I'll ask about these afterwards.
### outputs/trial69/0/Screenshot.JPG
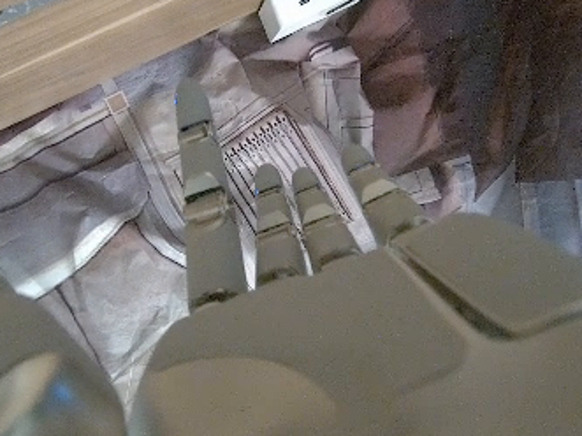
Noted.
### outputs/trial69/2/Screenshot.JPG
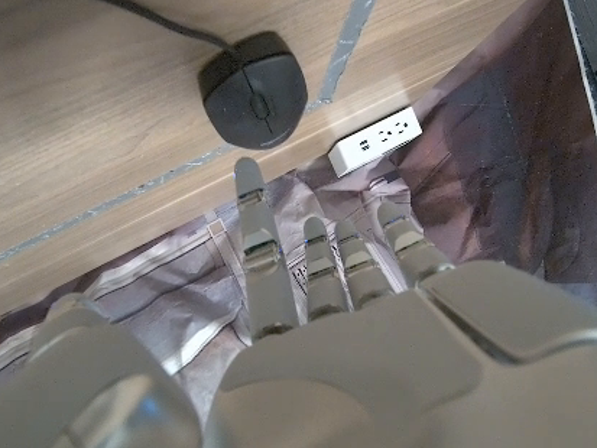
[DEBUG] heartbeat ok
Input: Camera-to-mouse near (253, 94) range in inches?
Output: 7 inches
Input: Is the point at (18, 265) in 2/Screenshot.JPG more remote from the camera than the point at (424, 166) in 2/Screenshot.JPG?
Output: No
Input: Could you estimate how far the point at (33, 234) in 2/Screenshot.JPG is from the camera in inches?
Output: 10 inches
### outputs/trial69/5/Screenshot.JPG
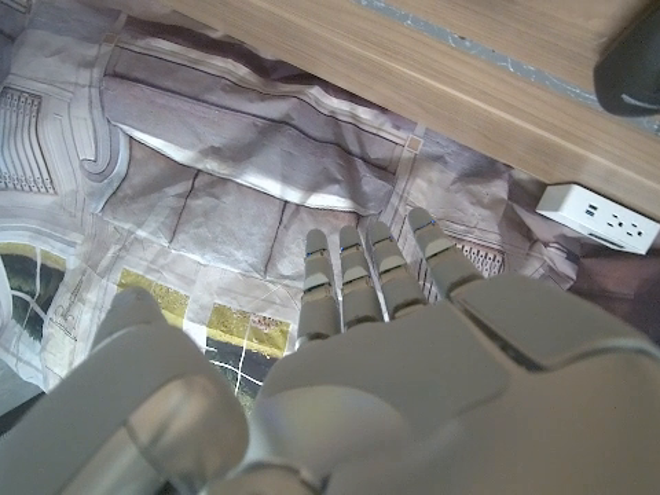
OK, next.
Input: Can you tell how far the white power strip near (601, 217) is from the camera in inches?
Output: 17 inches
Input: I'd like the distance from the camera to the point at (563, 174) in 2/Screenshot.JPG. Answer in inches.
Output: 21 inches
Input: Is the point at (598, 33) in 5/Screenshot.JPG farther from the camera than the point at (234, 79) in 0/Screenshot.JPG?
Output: No
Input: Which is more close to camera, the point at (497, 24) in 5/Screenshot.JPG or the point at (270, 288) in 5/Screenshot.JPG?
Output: The point at (497, 24) in 5/Screenshot.JPG
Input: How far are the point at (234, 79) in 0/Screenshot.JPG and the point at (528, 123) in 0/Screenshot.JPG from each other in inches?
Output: 16 inches
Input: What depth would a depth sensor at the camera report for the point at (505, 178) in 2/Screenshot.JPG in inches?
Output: 24 inches
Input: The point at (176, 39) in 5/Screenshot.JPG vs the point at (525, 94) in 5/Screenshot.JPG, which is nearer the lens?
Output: The point at (525, 94) in 5/Screenshot.JPG
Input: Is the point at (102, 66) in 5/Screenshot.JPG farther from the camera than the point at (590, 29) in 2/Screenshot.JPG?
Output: No
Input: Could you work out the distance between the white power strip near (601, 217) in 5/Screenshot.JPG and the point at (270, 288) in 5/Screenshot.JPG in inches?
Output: 21 inches
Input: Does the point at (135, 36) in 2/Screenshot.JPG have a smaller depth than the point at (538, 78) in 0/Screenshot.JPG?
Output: Yes
